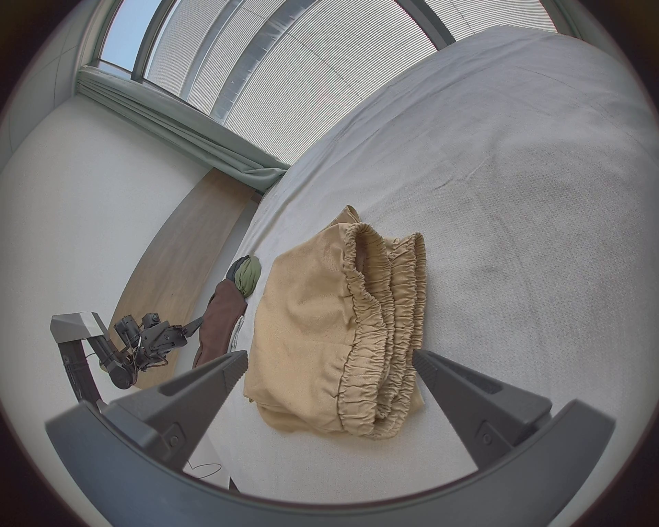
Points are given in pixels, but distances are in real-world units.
Operator: Estimate the distance that separates the spot at x=405, y=272 and the spot at x=267, y=251. Round it.
Robot: 18 inches.
Operator: Need depth of the spot at x=291, y=406 from the camera. Round it.
Robot: 5 inches.
Operator: The spot at x=286, y=354 — depth? Round it.
Robot: 7 inches.
Operator: How far does the spot at x=286, y=354 sit from the spot at x=446, y=120? Round it.
Robot: 16 inches.
Operator: I'm trying to figure out if the spot at x=444, y=150 or the spot at x=405, y=272 is closer to the camera. Which?
Robot: The spot at x=405, y=272.
Operator: Is the spot at x=373, y=117 farther from the camera than the spot at x=446, y=120, or is it the other way around?
Robot: The spot at x=373, y=117.
Operator: Give the depth of the spot at x=267, y=251 relative to the camera. Round it.
Robot: 21 inches.
